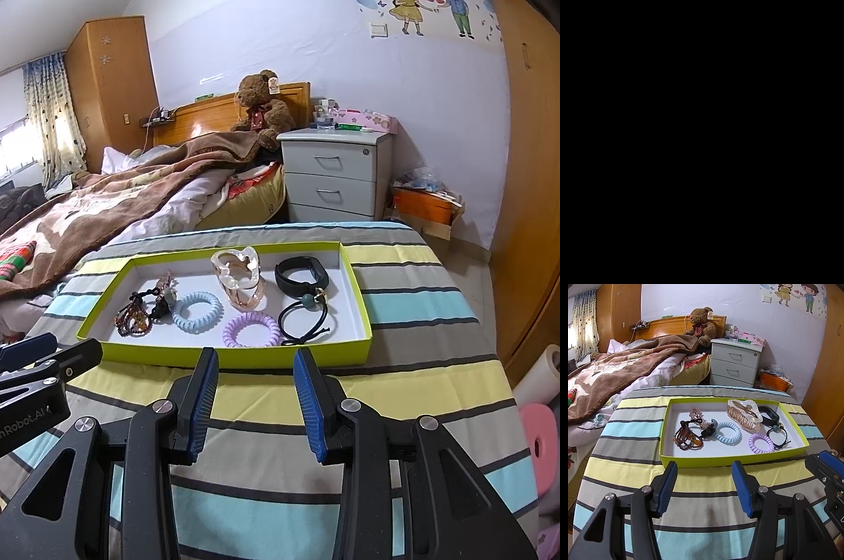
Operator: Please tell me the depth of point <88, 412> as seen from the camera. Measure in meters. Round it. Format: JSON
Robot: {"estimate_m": 0.17}
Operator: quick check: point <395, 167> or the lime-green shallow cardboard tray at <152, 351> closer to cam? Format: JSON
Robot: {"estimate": "lime-green shallow cardboard tray at <152, 351>"}
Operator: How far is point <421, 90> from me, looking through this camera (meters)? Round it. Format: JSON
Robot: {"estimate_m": 0.89}
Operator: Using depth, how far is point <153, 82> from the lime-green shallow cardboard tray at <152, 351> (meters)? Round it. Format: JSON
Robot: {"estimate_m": 2.51}
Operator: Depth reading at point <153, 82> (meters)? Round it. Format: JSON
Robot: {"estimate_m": 1.66}
